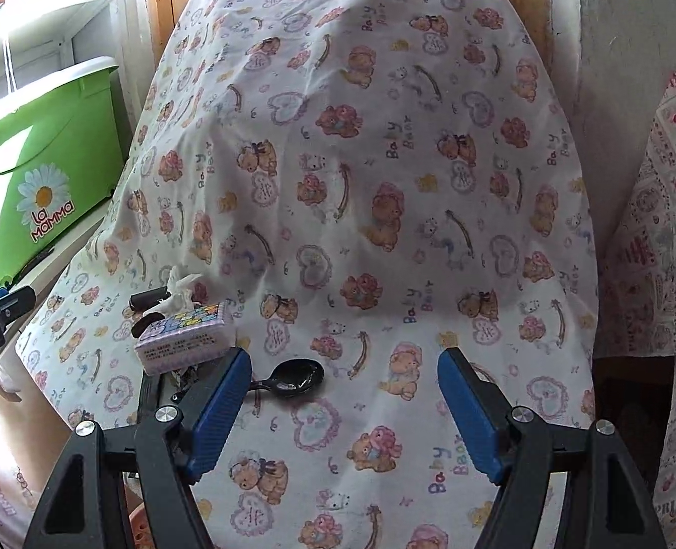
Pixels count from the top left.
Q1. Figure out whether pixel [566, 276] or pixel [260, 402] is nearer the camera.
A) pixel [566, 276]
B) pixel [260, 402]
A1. B

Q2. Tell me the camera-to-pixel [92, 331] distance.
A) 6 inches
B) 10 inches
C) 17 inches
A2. B

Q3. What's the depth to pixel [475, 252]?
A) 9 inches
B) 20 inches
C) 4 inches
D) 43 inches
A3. A

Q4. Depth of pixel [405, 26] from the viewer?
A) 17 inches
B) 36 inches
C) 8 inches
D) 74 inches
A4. C

